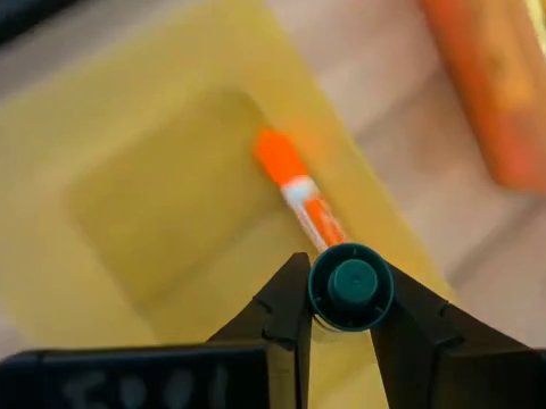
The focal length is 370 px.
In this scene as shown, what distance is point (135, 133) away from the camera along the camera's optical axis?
192 millimetres

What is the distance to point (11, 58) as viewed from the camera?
18.8 centimetres

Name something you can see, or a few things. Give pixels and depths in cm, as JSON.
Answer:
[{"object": "orange marker", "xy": [298, 192], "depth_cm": 18.1}, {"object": "teal-capped marker", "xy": [352, 285], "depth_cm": 7.9}]

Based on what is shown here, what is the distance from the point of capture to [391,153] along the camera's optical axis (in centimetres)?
20.4

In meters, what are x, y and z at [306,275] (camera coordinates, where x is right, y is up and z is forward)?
(0.008, -0.017, 0.088)

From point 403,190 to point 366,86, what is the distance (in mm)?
62

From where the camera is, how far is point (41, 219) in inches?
7.35

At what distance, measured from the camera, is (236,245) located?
0.639 feet

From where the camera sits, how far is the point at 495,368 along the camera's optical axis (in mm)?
42

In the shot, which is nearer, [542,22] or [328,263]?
[328,263]

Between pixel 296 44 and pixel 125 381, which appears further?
pixel 296 44

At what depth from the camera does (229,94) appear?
19.7 cm

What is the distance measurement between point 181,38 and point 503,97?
170 millimetres

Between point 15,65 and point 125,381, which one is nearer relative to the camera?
point 125,381

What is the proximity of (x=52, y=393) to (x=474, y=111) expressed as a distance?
0.226m

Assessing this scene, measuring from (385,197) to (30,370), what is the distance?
0.188 m

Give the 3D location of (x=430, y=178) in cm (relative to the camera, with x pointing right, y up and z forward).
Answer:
(9.2, 1.5, 20.6)

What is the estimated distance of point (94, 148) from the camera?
190 millimetres
